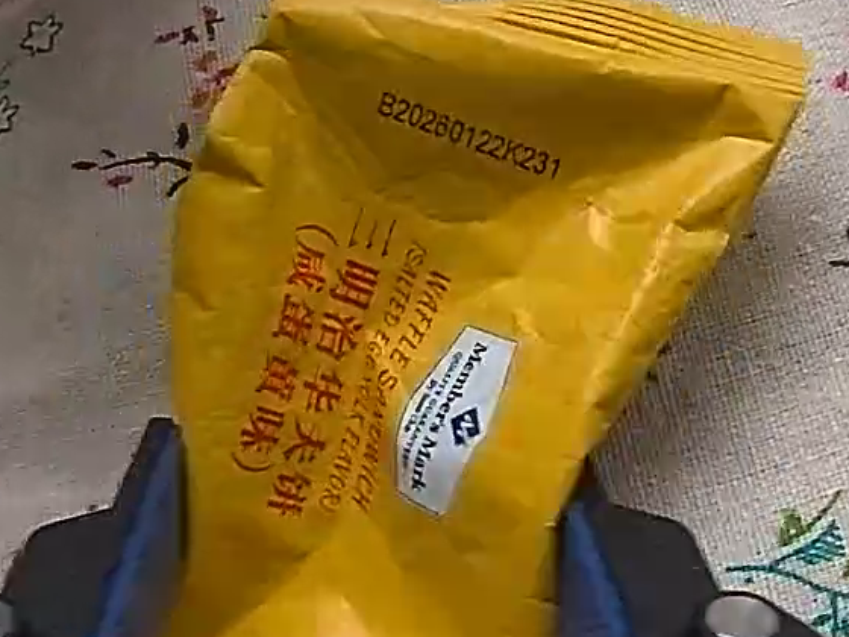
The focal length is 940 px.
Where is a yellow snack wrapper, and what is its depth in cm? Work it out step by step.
Location: (454, 228)
Edge pixels: (172, 317), (569, 494)
Apparent span = sqrt((569 - 172)^2 + (494 - 317)^2) = 435 px
Actual span ≈ 5.3 cm
Depth = focal length * actual span / apparent span = 940 * 5.3 / 435 = 11.5 cm
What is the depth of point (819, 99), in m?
0.130
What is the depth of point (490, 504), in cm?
10.4
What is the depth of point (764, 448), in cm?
11.7
